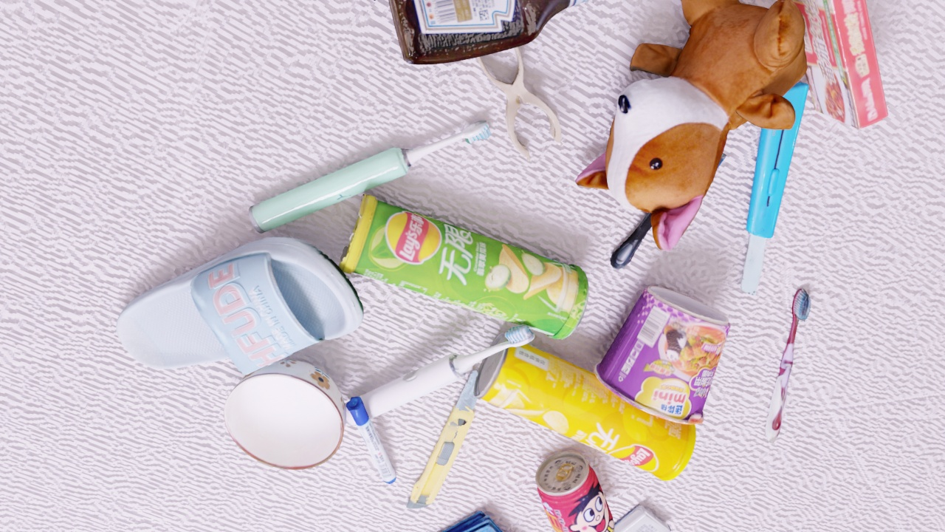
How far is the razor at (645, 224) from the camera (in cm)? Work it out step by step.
Edge pixels: (724, 154), (616, 268)
Actual size across the line of sight ≈ 14.4 cm
Apparent size = √((724 - 616)² + (268 - 154)²) = 157 px
Focal length ≈ 680 px
Distance from the camera = focal length · actual size / apparent size = 680 · 14.4 / 157 = 62.4 cm
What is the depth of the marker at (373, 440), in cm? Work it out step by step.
Edge pixels: (351, 398), (392, 482)
Actual size across the line of sight ≈ 9.6 cm
Apparent size = √((392 - 351)² + (482 - 398)²) = 93 px
Distance from the camera = focal length · actual size / apparent size = 680 · 9.6 / 93 = 70.2 cm
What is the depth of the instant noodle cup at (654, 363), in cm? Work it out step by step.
Edge pixels: (687, 297), (643, 410)
Actual size across the line of sight ≈ 11.6 cm
Apparent size = √((687 - 643)² + (410 - 297)²) = 121 px
Distance from the camera = focal length · actual size / apparent size = 680 · 11.6 / 121 = 65.2 cm
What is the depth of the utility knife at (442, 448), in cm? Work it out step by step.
Edge pixels: (478, 373), (411, 509)
Actual size across the line of sight ≈ 16.2 cm
Apparent size = √((478 - 411)² + (509 - 373)²) = 152 px
Distance from the camera = focal length · actual size / apparent size = 680 · 16.2 / 152 = 72.5 cm
